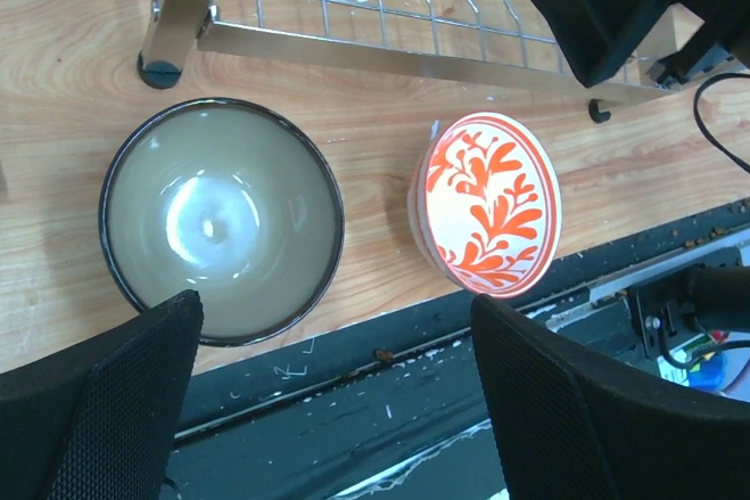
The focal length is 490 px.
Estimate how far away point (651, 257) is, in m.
0.504
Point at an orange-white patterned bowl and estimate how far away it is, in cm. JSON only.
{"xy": [483, 191], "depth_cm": 34.7}
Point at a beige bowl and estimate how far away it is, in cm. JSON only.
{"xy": [222, 213], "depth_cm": 26.9}
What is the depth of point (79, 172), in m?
0.246
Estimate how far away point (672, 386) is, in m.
0.081
